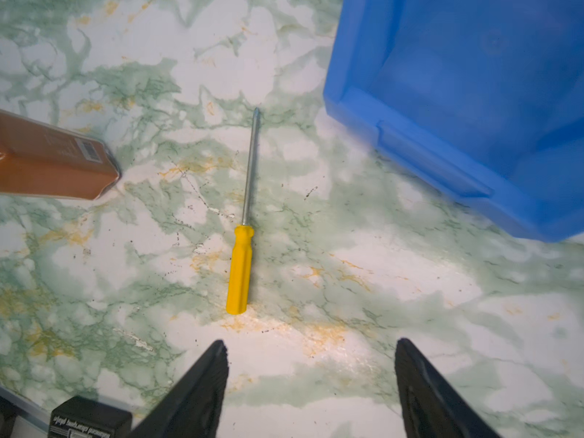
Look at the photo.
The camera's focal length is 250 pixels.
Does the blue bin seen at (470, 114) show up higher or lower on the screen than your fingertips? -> higher
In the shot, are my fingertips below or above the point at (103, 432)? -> above
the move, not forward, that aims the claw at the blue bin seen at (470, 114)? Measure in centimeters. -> right: 13.0 cm; up: 6.9 cm
